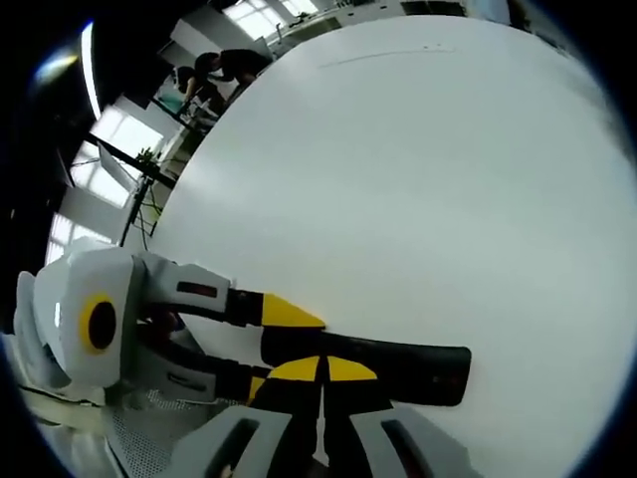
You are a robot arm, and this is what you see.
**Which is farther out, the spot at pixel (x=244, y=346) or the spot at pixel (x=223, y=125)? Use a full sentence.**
Of the spot at pixel (x=244, y=346) and the spot at pixel (x=223, y=125), the one with the larger depth is the spot at pixel (x=223, y=125).

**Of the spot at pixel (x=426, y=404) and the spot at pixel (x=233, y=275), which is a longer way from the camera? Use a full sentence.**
Comparing the spot at pixel (x=426, y=404) with the spot at pixel (x=233, y=275), the object at greater depth is the spot at pixel (x=233, y=275).

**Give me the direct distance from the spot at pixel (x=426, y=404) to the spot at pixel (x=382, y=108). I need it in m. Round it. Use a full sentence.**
Taking depth into account, the spot at pixel (x=426, y=404) and the spot at pixel (x=382, y=108) are 0.28 m apart.

